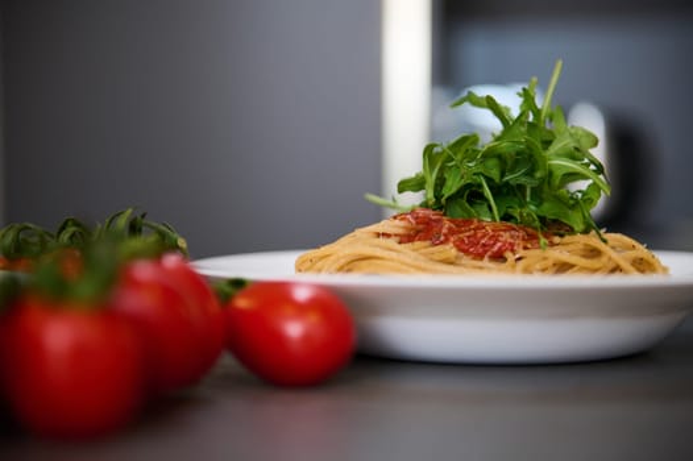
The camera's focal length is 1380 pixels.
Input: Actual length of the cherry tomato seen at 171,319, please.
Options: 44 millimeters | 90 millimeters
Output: 44 millimeters
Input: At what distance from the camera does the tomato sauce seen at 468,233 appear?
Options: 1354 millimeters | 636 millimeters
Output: 636 millimeters
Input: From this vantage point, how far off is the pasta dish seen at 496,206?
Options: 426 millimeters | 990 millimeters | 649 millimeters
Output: 649 millimeters
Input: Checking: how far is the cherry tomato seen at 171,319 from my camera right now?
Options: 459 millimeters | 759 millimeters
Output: 459 millimeters
